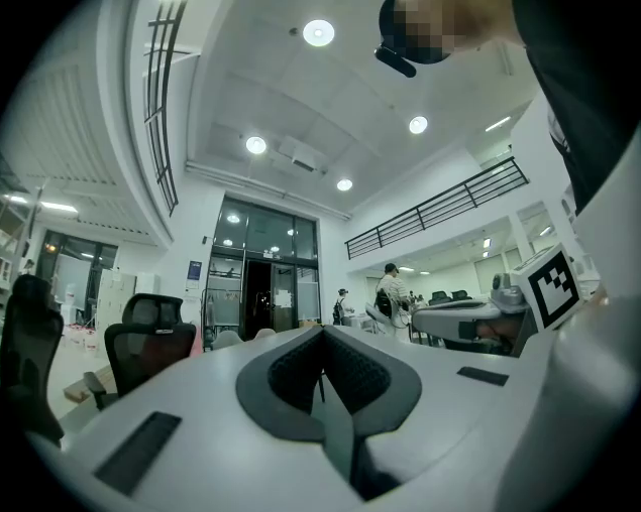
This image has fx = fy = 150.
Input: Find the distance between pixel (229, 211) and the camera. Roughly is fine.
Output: ~440 cm
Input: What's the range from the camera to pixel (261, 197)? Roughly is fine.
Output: ~484 cm
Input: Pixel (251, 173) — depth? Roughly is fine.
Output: ~475 cm
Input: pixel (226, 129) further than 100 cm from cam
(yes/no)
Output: Yes
